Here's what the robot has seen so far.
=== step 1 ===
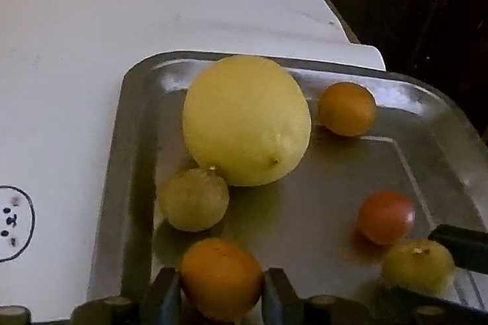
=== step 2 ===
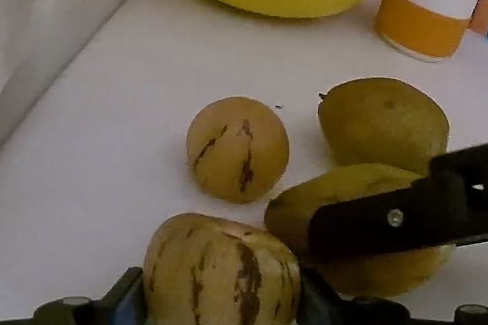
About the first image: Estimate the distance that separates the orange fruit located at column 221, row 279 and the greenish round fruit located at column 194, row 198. About 0.045 meters apart.
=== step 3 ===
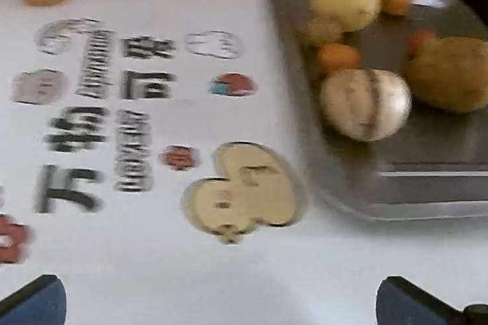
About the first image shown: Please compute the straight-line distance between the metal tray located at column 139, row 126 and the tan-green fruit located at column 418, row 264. Somewhere around 0.138 meters.
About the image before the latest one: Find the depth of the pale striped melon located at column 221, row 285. It's about 0.128 meters away.
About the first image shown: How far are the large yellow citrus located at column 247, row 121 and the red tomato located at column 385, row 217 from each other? Roughly 0.071 meters.
